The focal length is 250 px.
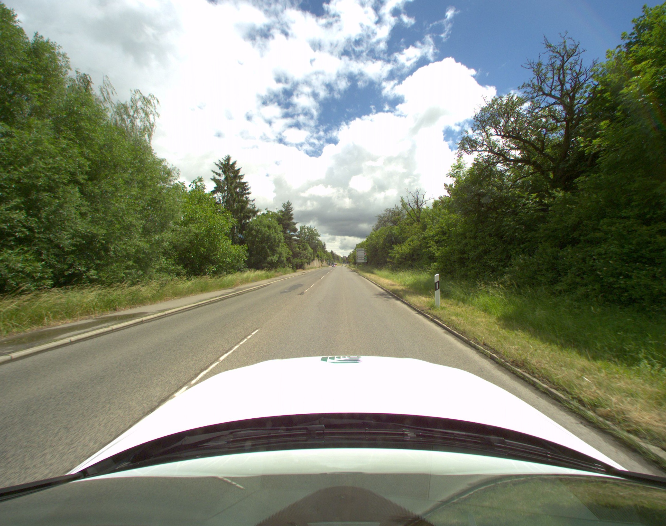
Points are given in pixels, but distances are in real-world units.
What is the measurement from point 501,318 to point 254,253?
97.1ft

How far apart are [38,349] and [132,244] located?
6012 millimetres

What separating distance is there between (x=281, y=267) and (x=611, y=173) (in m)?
35.1

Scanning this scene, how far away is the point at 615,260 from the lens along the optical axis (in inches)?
233

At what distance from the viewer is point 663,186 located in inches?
212

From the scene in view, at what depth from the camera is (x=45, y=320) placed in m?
7.13

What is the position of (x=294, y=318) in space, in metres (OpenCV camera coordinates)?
(-1.21, 1.56, 6.95)

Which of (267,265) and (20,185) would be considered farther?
(267,265)

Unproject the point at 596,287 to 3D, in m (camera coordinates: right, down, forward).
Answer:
(6.91, 0.69, 6.65)

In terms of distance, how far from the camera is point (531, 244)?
31.3 ft

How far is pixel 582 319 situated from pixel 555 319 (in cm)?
58

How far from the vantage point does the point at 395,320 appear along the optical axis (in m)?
6.64

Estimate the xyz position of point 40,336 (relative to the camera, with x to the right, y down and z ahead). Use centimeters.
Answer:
(-828, 206, 695)

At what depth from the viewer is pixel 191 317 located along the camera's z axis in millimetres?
7997

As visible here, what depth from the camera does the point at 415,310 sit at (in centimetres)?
793

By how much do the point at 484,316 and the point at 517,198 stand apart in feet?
24.3

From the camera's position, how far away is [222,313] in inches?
327

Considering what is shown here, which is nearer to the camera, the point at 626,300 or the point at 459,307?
the point at 626,300

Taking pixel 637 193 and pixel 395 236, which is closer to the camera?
pixel 637 193

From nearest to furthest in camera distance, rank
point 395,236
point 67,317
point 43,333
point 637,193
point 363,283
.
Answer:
1. point 637,193
2. point 43,333
3. point 67,317
4. point 363,283
5. point 395,236

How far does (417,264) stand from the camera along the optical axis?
74.1 ft

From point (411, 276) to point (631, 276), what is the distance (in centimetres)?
1168

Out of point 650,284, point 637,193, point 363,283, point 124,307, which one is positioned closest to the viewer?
point 650,284
